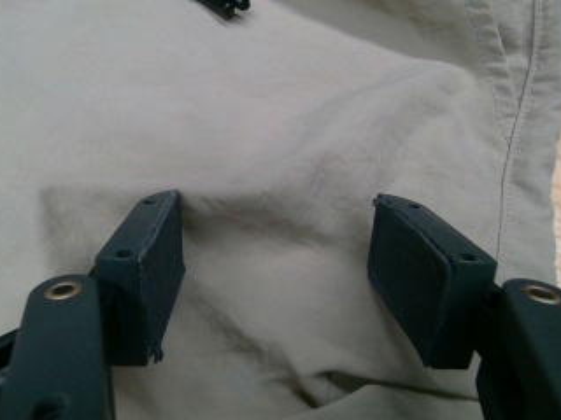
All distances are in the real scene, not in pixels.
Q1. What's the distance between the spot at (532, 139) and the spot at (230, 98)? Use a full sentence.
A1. distance from the spot at (532, 139) to the spot at (230, 98) is roughly 12.2 centimeters

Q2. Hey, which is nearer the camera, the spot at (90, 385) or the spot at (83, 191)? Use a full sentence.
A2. Of the spot at (90, 385) and the spot at (83, 191), the one in front from the camera's view is the spot at (90, 385).

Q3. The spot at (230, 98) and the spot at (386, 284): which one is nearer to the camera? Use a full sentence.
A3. Out of the spot at (230, 98) and the spot at (386, 284), closest to the camera is the spot at (386, 284).

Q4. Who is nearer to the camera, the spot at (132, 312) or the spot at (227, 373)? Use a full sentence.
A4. Between the spot at (227, 373) and the spot at (132, 312), the nearer to the camera turns out to be the spot at (132, 312).

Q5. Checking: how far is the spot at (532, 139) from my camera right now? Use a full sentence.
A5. The scene depth at the spot at (532, 139) is 15.8 centimeters.

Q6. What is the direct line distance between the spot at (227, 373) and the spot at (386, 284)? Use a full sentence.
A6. distance from the spot at (227, 373) to the spot at (386, 284) is roughly 4.8 centimeters

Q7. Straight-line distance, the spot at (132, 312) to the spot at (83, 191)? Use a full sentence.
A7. The distance from the spot at (132, 312) to the spot at (83, 191) is 7.2 centimeters.

